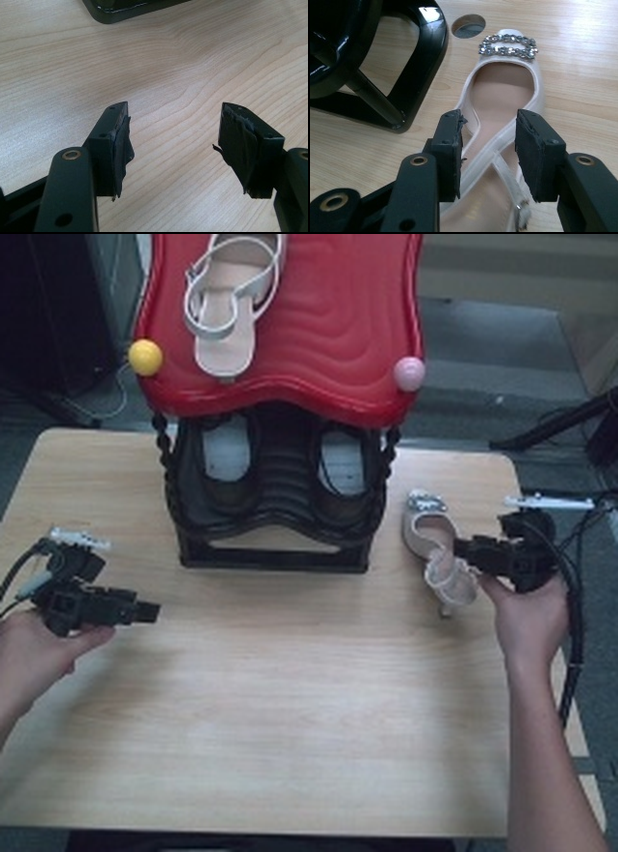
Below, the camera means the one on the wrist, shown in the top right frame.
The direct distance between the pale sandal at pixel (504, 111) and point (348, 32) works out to 140 mm.
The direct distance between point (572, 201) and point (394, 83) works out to 249 mm.
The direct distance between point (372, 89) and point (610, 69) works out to 237 mm.
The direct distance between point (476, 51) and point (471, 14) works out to 76 mm.
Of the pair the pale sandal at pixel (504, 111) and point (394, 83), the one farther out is point (394, 83).
